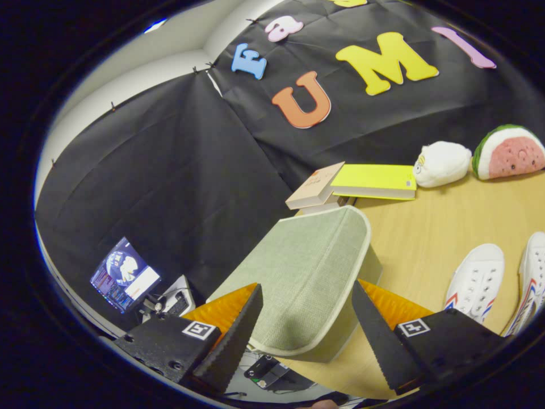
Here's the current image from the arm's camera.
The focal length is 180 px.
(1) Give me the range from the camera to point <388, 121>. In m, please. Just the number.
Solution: 0.536
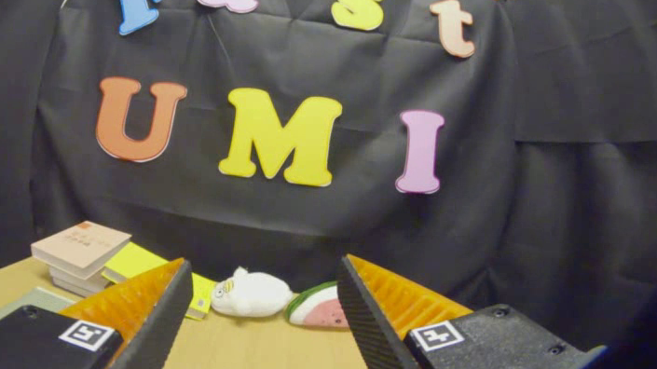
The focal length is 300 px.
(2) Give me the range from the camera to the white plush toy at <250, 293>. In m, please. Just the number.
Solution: 0.608
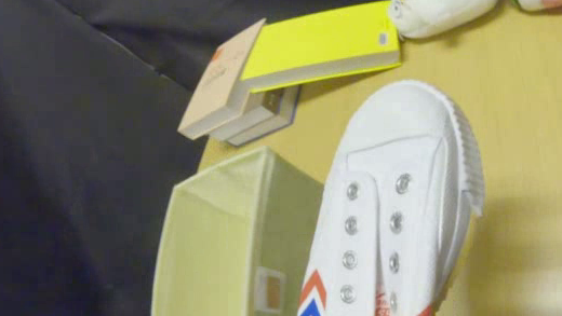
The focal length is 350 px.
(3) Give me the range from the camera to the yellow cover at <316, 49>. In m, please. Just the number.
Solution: 0.537
